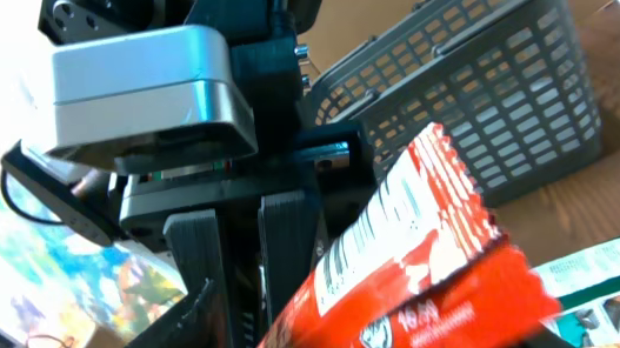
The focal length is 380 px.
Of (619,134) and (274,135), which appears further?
(619,134)

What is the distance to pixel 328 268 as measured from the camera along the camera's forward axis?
82 millimetres

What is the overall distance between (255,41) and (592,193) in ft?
1.82

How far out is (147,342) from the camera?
65mm

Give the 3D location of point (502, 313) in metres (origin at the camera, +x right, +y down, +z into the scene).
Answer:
(0.026, 0.019, 0.050)

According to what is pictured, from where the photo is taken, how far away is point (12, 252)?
1.37 metres

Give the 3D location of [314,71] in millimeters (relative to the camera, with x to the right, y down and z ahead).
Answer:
(12, -250, 920)

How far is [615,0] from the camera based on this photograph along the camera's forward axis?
2.491 ft

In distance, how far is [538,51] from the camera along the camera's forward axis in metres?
0.43

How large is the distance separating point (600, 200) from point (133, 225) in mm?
547

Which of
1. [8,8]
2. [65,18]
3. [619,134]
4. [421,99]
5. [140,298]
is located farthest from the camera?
[140,298]

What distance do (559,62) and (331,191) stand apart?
42.3cm

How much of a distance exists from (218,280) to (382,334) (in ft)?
0.25

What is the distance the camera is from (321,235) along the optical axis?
0.14m

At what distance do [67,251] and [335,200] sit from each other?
146.9 centimetres

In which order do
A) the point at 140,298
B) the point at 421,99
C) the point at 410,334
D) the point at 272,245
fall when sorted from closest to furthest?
the point at 410,334 → the point at 272,245 → the point at 421,99 → the point at 140,298

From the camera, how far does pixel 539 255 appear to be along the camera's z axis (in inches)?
18.72

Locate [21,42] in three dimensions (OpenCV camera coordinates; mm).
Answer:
(-702, -320, 947)

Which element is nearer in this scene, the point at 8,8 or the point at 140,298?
the point at 8,8

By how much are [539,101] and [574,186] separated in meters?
0.14

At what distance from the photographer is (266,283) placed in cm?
12.7

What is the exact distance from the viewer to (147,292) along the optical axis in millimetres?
1408

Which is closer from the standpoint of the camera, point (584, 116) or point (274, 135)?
point (274, 135)
